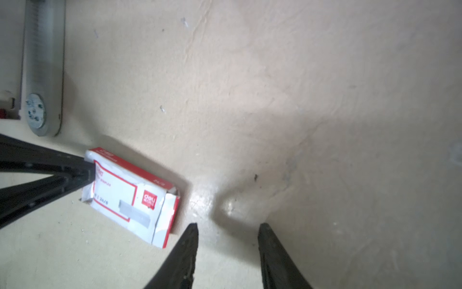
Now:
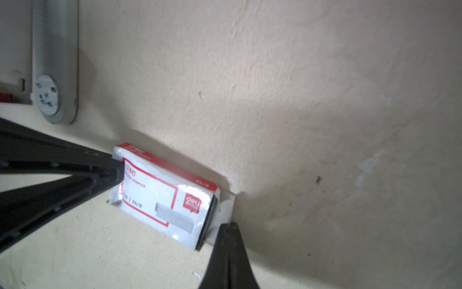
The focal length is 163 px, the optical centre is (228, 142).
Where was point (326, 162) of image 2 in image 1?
[260, 162]
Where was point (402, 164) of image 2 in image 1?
[316, 161]
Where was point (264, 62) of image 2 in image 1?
[209, 81]
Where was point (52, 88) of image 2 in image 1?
[39, 105]
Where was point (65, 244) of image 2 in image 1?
[47, 249]
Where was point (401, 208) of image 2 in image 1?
[320, 198]
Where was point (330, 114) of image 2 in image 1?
[260, 122]
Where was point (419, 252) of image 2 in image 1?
[337, 236]
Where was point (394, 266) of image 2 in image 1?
[320, 251]
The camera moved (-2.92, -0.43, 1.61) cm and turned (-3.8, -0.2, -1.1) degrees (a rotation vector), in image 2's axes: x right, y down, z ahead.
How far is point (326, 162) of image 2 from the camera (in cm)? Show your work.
Match in image 1: (260, 162)
Lens distortion: small
With the camera's turn undone = (260, 162) rotated by (3.8, 0.2, 1.1) degrees = (260, 152)
Disparity in x = 260 − 326 = -66 px
Pixels from centre = 260 − 228 = 32 px
Depth = (focal length × move right − pixels from centre × move ahead) / disparity = (163 × (-2.92) − 32 × 1.61) / (-66) = (-475.96 − 51.52) / (-66) = -527.48 / (-66) = 8.0 cm
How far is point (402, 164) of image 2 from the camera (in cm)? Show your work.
Match in image 1: (316, 161)
Lens distortion: small
With the camera's turn undone = (316, 161) rotated by (3.8, 0.2, 1.1) degrees = (316, 152)
Disparity in x = 316 − 402 = -86 px
Pixels from centre = 316 − 228 = 88 px
Depth = (focal length × move right − pixels from centre × move ahead) / disparity = (163 × (-2.92) − 88 × 1.61) / (-86) = (-475.96 − 141.68) / (-86) = -617.64 / (-86) = 7.2 cm
